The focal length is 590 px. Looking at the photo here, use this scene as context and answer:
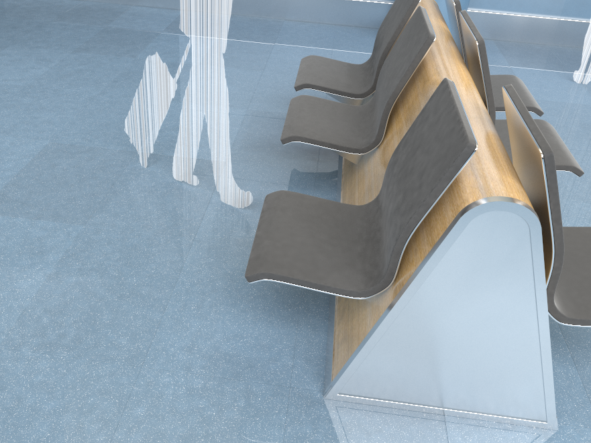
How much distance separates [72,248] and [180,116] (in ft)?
2.56

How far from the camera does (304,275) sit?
5.87ft

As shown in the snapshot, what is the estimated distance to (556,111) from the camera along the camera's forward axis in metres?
4.19

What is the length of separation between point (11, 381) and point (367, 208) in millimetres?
1312

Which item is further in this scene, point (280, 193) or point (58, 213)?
point (58, 213)

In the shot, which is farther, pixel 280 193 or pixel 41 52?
pixel 41 52

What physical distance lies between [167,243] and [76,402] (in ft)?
2.83

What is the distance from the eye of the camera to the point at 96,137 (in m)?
3.31

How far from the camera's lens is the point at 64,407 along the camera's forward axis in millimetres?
1795

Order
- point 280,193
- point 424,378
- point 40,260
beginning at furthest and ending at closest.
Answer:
point 40,260 → point 280,193 → point 424,378

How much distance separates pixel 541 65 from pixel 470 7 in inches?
36.0

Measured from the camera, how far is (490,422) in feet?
6.21

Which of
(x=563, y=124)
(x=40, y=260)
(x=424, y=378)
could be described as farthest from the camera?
(x=563, y=124)

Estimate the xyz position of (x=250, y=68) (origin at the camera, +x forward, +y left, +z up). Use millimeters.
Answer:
(4454, 339, 1152)

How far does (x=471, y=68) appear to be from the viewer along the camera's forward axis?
8.82 ft

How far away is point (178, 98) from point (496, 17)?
3272 mm

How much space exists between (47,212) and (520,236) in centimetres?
204

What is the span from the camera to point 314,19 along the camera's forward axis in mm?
5653

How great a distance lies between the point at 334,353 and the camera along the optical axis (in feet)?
6.57

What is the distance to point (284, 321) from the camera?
2.19 metres

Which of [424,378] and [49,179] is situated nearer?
[424,378]

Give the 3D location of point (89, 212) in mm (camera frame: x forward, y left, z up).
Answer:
(2679, 937, 40)

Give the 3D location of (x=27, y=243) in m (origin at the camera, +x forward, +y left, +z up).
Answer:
(2.45, 1.12, -0.09)
